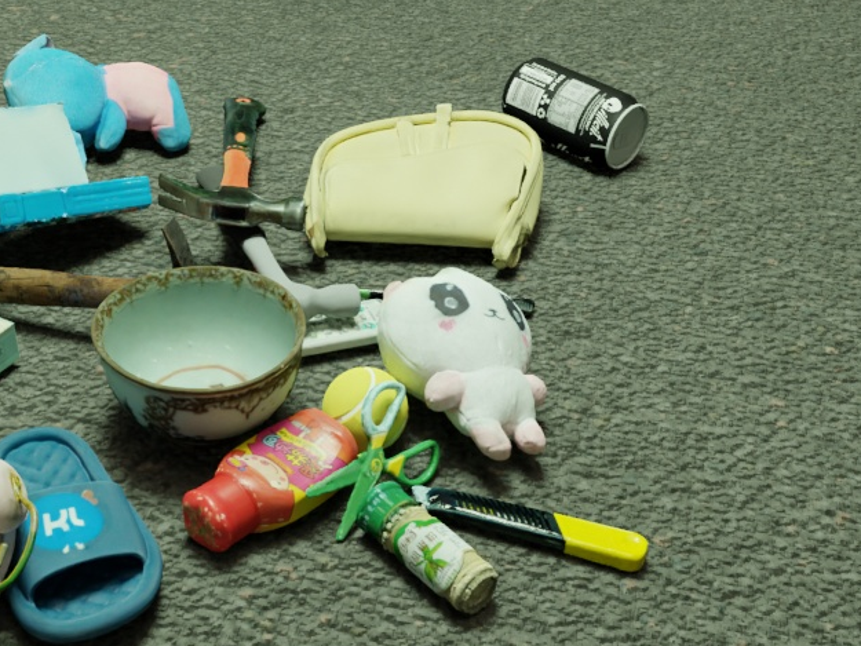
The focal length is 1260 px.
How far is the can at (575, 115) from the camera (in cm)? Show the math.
Edges: (504, 86), (642, 144)
Real span ≈ 16.0 cm
Apparent span = √((642 − 504)² + (144 − 86)²) = 150 px
Distance = focal length × real span / apparent span = 1260 × 16.0 / 150 = 134.4 cm
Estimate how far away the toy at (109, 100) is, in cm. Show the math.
Edges: (3, 75), (191, 129)
Real span ≈ 20.2 cm
Apparent span = √((191 − 3)² + (129 − 75)²) = 196 px
Distance = focal length × real span / apparent span = 1260 × 20.2 / 196 = 129.9 cm
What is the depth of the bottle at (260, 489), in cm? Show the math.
Edges: (188, 535), (349, 430)
Real span ≈ 13.7 cm
Apparent span = √((349 − 188)² + (535 − 430)²) = 192 px
Distance = focal length × real span / apparent span = 1260 × 13.7 / 192 = 89.9 cm
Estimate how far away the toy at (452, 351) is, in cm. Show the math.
Edges: (481, 277), (482, 452)
Real span ≈ 13.6 cm
Apparent span = √((482 − 481)² + (452 − 277)²) = 175 px
Distance = focal length × real span / apparent span = 1260 × 13.6 / 175 = 97.9 cm
